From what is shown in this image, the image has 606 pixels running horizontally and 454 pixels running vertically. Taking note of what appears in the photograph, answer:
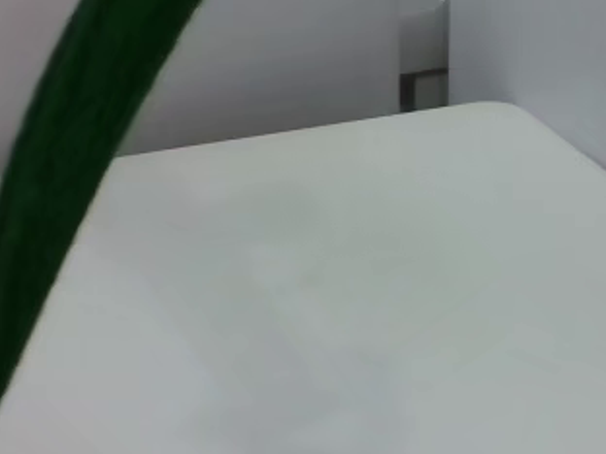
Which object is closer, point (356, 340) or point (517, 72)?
point (356, 340)

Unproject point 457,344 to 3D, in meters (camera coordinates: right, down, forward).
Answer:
(0.067, 0.051, 0.513)

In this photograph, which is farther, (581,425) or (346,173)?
(346,173)

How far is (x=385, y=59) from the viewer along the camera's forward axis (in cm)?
77.5

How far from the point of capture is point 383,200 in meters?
0.63

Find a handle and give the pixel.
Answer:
[33, 284]

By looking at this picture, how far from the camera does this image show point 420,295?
21.54 inches

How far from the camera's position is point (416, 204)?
24.72 inches

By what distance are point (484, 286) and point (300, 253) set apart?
9.4cm

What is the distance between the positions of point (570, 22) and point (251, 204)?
213mm

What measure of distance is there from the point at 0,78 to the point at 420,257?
283 millimetres

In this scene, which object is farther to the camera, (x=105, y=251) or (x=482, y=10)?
(x=482, y=10)

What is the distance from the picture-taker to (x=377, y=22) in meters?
0.76

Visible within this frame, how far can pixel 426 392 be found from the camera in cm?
48.3

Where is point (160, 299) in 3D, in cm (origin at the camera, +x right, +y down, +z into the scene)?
(-6.7, 3.4, 55.0)

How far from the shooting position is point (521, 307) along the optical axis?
21.15 inches

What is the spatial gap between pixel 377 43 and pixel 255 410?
356 millimetres

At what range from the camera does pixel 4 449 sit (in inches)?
18.17
